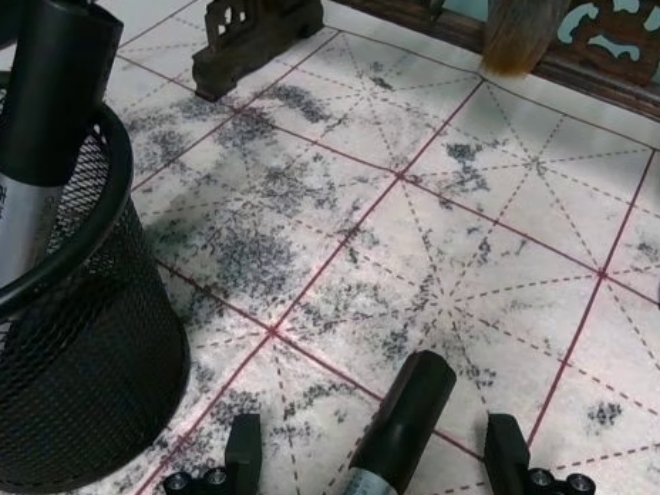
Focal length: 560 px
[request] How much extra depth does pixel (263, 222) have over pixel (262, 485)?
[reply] ~69 mm
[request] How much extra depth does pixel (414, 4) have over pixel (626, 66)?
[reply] ~36 mm
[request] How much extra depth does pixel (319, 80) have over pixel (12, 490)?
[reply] ~145 mm
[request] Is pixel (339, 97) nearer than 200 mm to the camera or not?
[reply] No
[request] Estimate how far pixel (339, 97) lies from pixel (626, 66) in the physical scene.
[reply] ~145 mm
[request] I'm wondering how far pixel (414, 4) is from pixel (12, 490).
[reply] ~244 mm
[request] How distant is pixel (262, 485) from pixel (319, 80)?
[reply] ~221 mm
